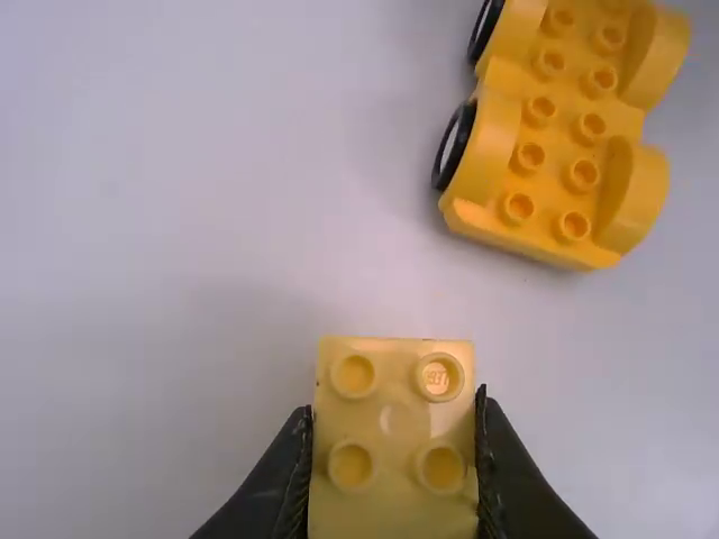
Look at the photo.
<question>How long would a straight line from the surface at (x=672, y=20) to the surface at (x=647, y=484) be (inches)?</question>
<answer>5.5</answer>
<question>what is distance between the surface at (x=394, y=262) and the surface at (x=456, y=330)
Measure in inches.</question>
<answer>1.1</answer>
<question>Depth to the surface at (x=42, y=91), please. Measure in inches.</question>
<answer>5.1</answer>
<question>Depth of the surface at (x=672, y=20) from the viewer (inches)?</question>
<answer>5.0</answer>
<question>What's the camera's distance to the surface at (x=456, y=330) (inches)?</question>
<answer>5.3</answer>
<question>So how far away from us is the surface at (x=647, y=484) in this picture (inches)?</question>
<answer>5.3</answer>
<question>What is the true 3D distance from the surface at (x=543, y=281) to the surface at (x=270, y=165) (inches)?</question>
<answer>3.7</answer>
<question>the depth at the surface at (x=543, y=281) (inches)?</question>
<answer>5.6</answer>
